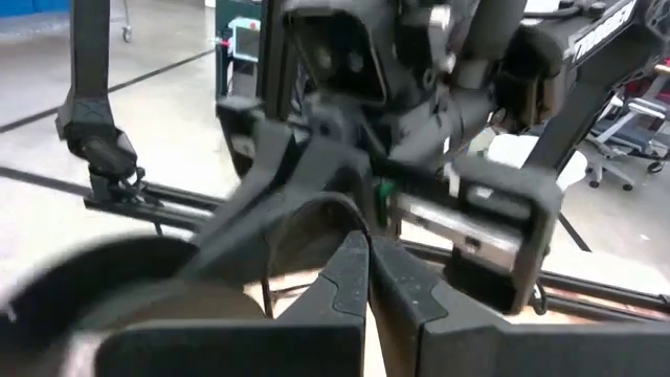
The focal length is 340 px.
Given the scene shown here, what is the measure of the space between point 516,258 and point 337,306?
0.077 metres

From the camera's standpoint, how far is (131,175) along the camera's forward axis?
523mm

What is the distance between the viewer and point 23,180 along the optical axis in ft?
5.352

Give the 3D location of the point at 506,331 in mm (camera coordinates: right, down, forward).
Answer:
(19, 15, 37)

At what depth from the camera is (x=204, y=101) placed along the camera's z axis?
2775 mm

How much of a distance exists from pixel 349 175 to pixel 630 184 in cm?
387.0

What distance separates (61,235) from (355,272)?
176.8cm

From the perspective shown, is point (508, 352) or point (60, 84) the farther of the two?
point (60, 84)

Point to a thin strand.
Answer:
(354, 212)

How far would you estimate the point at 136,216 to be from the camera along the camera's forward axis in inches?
20.63

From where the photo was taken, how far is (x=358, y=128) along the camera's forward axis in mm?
149

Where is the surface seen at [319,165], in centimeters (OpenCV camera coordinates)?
(-0.6, -0.9, 13.1)

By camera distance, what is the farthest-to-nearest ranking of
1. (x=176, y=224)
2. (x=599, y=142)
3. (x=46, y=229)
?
(x=599, y=142), (x=46, y=229), (x=176, y=224)

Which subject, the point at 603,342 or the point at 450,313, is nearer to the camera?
the point at 603,342

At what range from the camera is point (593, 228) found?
2.317m

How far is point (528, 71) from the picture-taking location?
0.204 metres

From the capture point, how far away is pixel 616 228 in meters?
2.371
